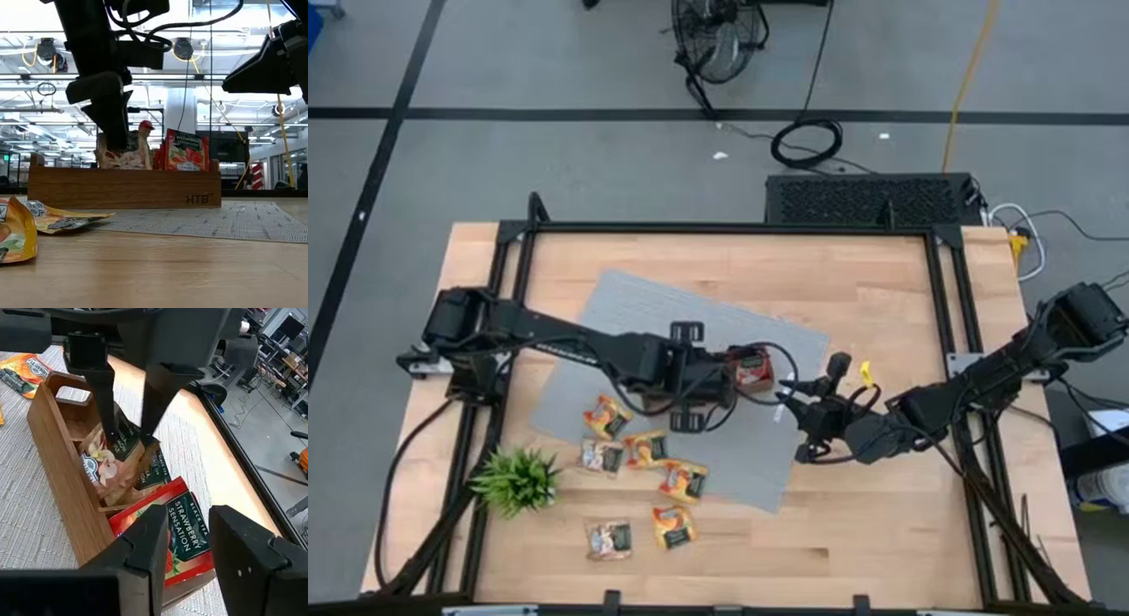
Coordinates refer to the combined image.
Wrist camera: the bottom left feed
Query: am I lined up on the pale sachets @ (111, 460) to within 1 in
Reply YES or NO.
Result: NO
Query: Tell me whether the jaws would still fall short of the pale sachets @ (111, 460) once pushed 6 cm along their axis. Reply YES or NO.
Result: YES
